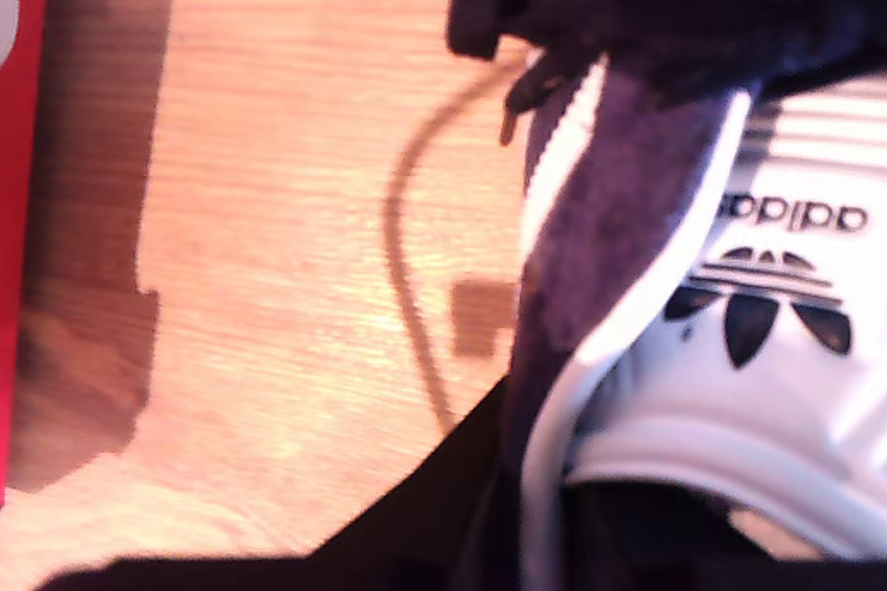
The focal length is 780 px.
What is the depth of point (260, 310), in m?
0.187
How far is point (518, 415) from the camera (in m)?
0.092
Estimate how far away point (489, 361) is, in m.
0.178
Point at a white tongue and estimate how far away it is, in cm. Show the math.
Position in the image: (819, 339)
Opposite edges: (811, 540), (854, 82)
Span in the image = √((854 - 811)² + (540 - 82)²) = 460 px
Physical span ≈ 4.8 cm
Depth = focal length × physical span / span in the image = 780 × 4.8 / 460 = 8.1 cm
